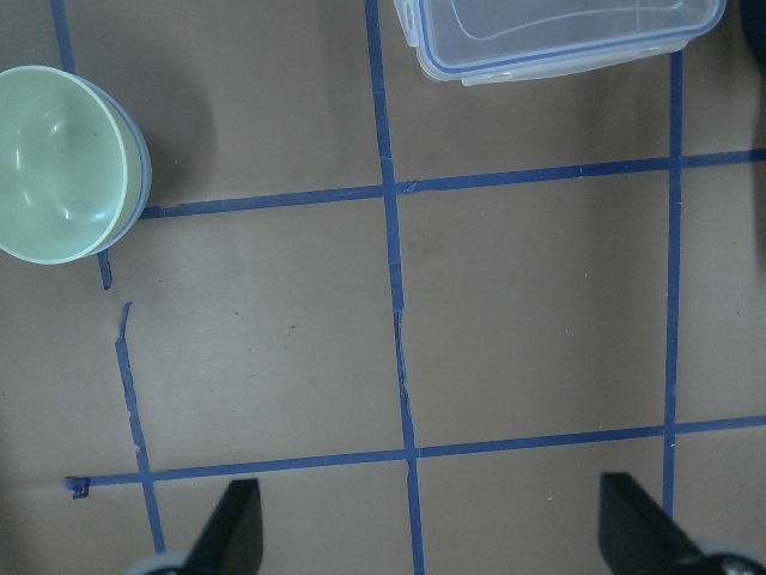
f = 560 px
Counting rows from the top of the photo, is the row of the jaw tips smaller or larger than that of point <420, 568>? Smaller
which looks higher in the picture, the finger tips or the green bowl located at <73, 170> The green bowl located at <73, 170>
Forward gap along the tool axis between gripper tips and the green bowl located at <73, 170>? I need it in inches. Around 11.9 in
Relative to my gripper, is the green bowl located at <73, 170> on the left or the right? Left
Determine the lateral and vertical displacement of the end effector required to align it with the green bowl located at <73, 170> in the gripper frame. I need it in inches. 10.4 in left, then 4.7 in up
